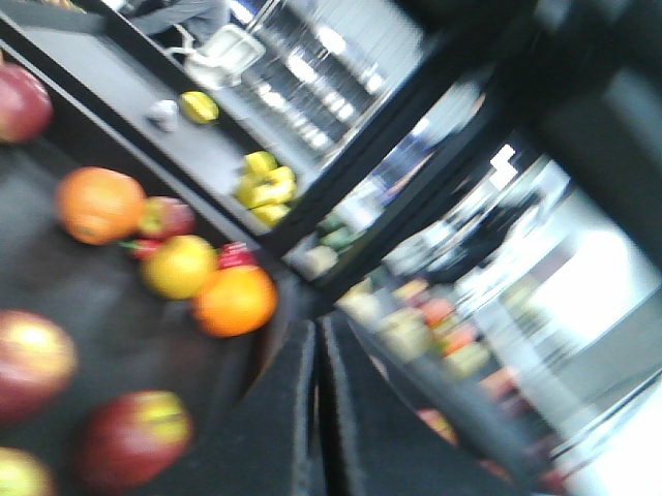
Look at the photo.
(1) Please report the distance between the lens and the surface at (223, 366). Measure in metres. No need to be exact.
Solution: The surface at (223, 366) sits about 0.65m away.
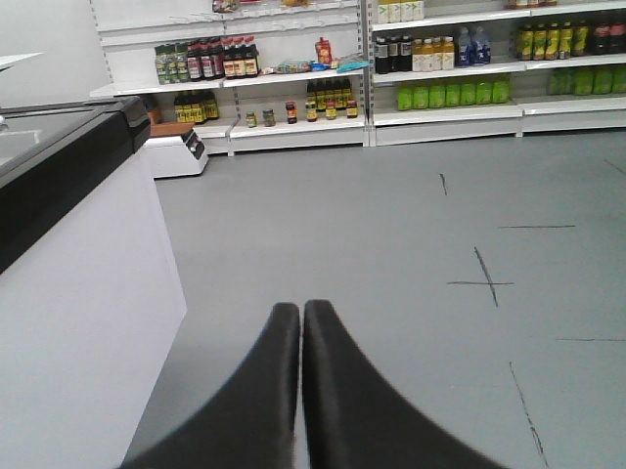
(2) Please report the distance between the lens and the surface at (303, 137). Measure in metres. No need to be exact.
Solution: The surface at (303, 137) sits about 3.21m away.
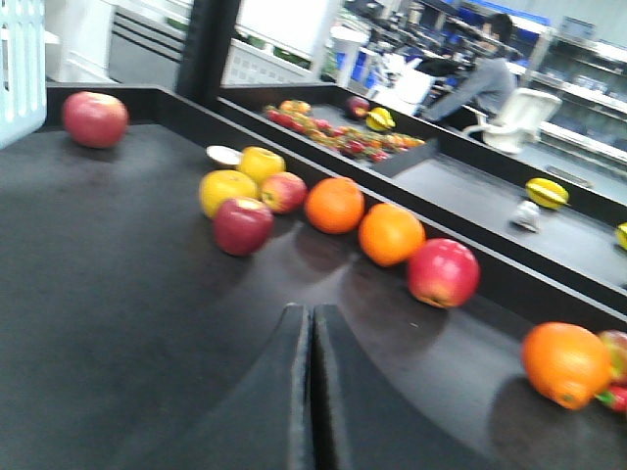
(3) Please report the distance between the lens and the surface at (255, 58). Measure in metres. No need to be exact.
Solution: The surface at (255, 58) sits about 1.77m away.
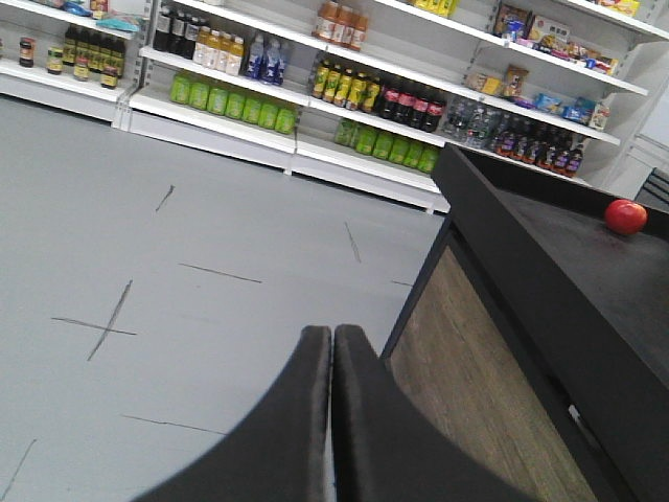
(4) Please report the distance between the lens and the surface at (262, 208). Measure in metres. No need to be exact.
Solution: The surface at (262, 208) sits about 2.49m away.
